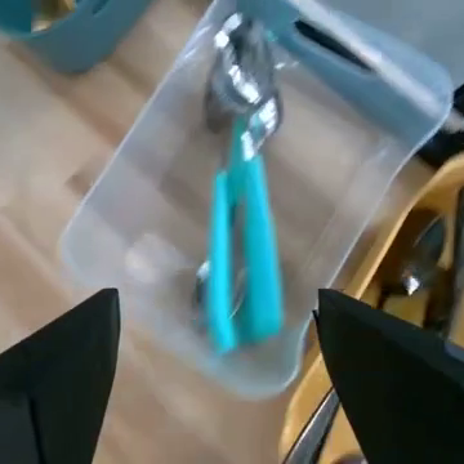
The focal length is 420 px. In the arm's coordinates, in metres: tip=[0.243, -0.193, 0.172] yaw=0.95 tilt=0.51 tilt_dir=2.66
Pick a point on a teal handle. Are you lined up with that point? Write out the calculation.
Teal handle: pixel (259, 320)
Spot straight below the gripper: (219, 297)
Gap right in the picture ≈ 0.026 m
Gap up in the picture ≈ -0.014 m
Picture right, in the arm's axes = (cos(yaw), sin(yaw)) = (cos(0.95), sin(0.95)) = (0.582, 0.813)
Picture up, in the arm's axes = (-sin(yaw), cos(yaw)) = (-0.813, 0.582)
Move = gap right × picture right + gap up × picture up = 0.026 × (0.582, 0.813) + (-0.014) × (-0.813, 0.582) = (0.027, 0.013) m
Goal = tip + move = (0.243, -0.193) + (0.027, 0.013) = (0.270, -0.180) m
Length of the move = √(0.027² + 0.013²) = 0.030 m
Lined up (within 0.02 m)? 0.030 ≥ 0.02, so no
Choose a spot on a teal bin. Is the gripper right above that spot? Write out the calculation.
Teal bin: pixel (74, 45)
Spot straight below the gripper: (219, 297)
Gap right in the picture ≈ -0.090 m
Gap up in the picture ≈ 0.155 m
Picture right, in the arm's axes = (cos(yaw), sin(yaw)) = (cos(0.95), sin(0.95)) = (0.582, 0.813)
Picture up, in the arm's axes = (-sin(yaw), cos(yaw)) = (-0.813, 0.582)
Move = gap right × picture right + gap up × picture up = -0.090 × (0.582, 0.813) + 0.155 × (-0.813, 0.582) = (-0.178, 0.017) m
Goal = tip + move = (0.243, -0.193) + (-0.178, 0.017) = (0.065, -0.176) m
Length of the move = √((-0.178)² + 0.017²) = 0.179 m
Lined up (within 0.02 m)? 0.179 ≥ 0.02, so no
